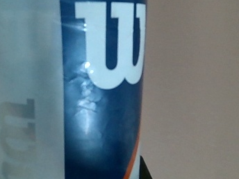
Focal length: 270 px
<question>As viewed from the wrist camera, by how much is the can seen at x=62, y=69 above or below the gripper's line? (in millimetres)</question>
<answer>It's 67 millimetres up.</answer>
